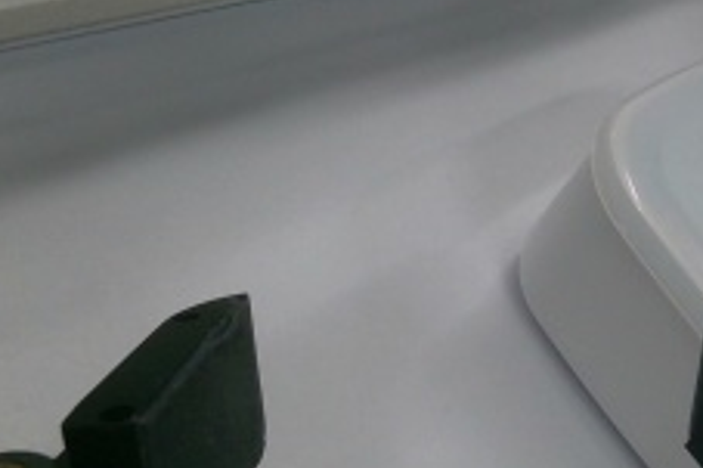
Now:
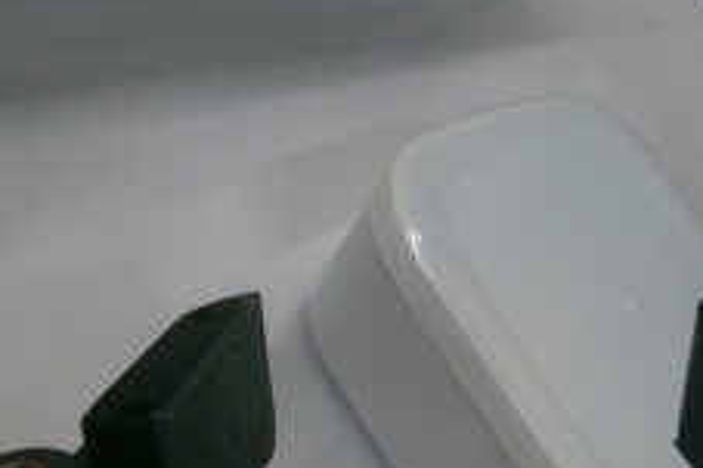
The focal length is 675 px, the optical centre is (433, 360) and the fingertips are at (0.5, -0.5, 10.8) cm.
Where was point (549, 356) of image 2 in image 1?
out of view
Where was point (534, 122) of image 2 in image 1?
out of view
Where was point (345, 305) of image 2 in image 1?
[558, 257]
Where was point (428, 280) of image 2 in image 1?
[648, 225]
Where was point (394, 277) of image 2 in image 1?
[614, 225]
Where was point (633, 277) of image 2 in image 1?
out of view
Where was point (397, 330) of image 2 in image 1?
[617, 277]
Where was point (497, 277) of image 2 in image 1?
out of view
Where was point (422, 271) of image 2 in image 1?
[642, 217]
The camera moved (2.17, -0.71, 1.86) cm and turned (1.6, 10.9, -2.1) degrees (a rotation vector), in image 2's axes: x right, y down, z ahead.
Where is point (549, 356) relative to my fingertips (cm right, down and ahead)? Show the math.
Match in image 1: out of view, so can't triangulate
Estimated depth ≈ 15.0 cm
Right of the camera = (x - centre x) · depth / focal length = (549 - 433) · 15.0 / 675 = 2.6 cm
Down from the camera = (y - centre y) · depth / focal length = (356 - 360) · 15.0 / 675 = -0.1 cm
Offset = (right, down, depth) - fingertips = (2.6, -0.1, 15.0) - (0.5, -0.5, 10.8) = (2.1, 0.4, 4.2) cm
Would closing now pinch that exact spot? no
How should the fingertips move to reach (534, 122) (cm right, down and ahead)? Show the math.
Match in image 1: out of view, so can't triangulate
Estimated depth ≈ 18.2 cm
Right of the camera = (x - centre x) · depth / focal length = (534 - 433) · 18.2 / 675 = 2.7 cm
Down from the camera = (y - centre y) · depth / focal length = (122 - 360) · 18.2 / 675 = -6.4 cm
Offset = (right, down, depth) - fingertips = (2.7, -6.4, 18.2) - (0.5, -0.5, 10.8) = (2.2, -5.9, 7.4) cm
Would closing now pinch that exact spot? no
